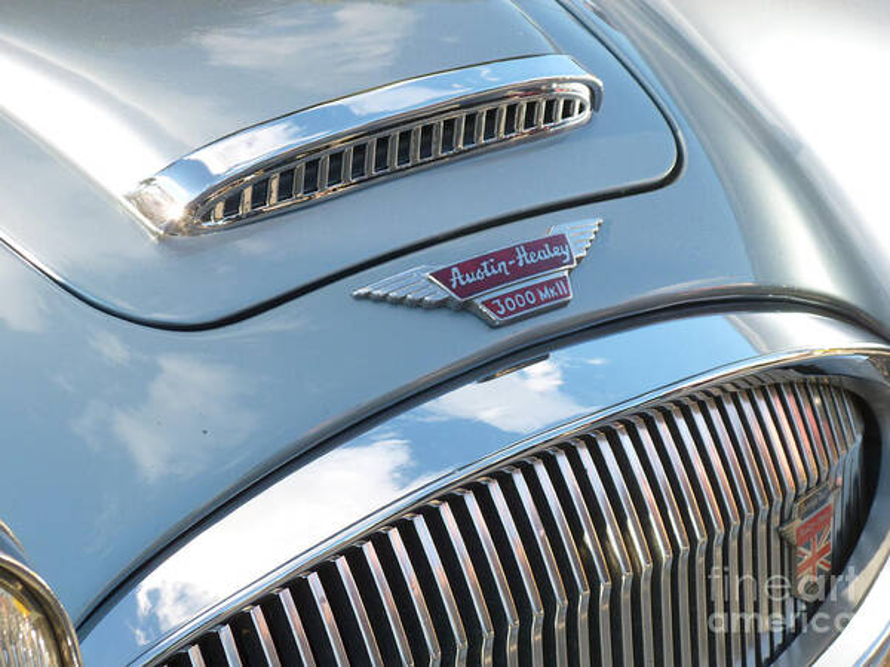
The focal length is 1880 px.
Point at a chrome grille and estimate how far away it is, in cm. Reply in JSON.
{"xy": [396, 151], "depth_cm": 130.0}
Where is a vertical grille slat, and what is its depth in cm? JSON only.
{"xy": [444, 595], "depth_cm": 118.3}
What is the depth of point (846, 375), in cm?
140.2
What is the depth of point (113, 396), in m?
1.146
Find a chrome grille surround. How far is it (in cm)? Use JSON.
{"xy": [365, 144], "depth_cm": 128.6}
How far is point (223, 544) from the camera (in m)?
1.124
